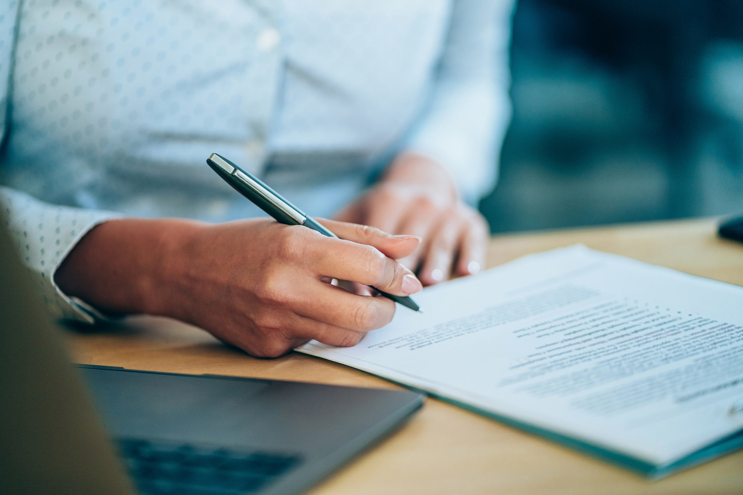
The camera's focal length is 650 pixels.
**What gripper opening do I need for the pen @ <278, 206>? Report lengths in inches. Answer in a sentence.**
The true width of the pen @ <278, 206> is 0.4 inches.

